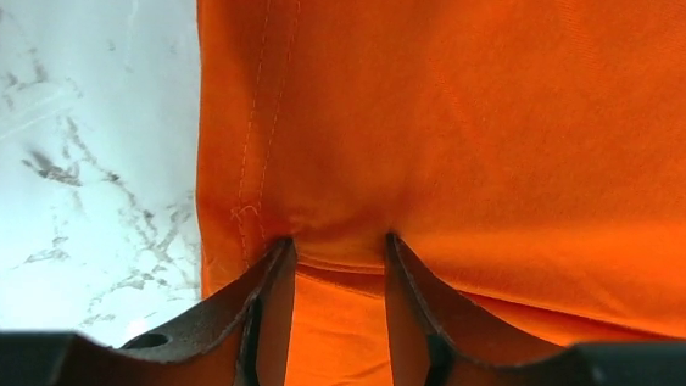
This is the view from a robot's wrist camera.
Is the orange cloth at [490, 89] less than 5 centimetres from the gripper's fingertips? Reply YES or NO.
NO

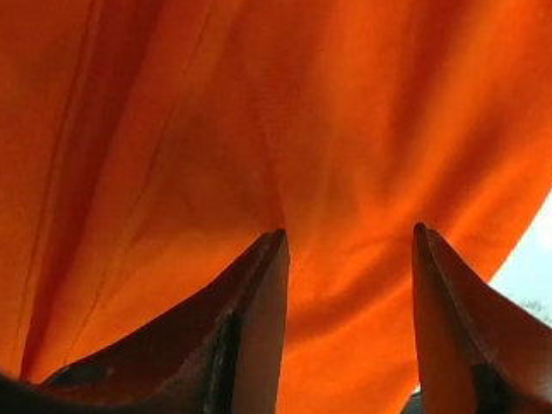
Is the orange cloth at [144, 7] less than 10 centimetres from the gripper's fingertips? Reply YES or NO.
YES

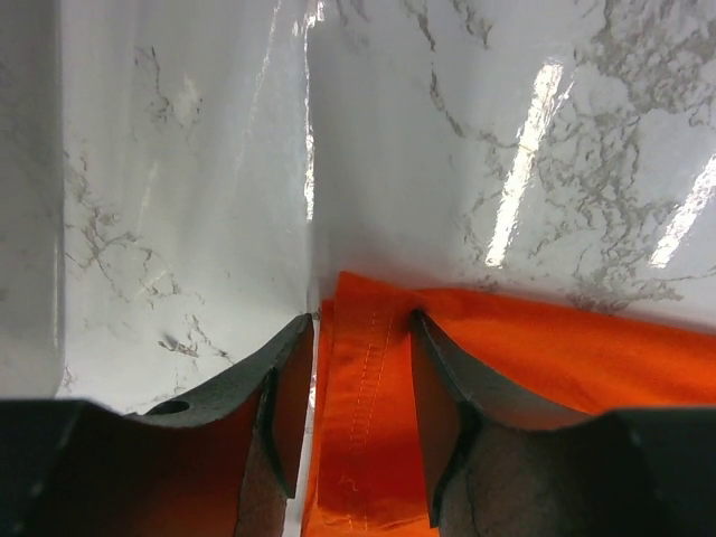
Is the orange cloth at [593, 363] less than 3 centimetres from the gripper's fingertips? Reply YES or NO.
NO

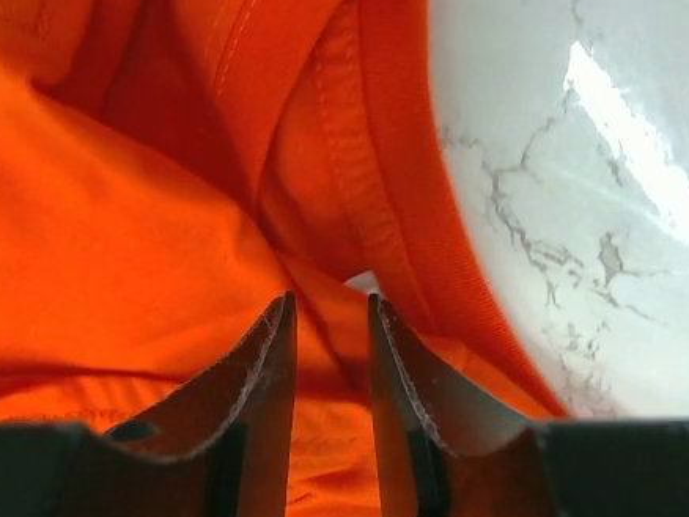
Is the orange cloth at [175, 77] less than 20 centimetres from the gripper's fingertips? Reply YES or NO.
YES

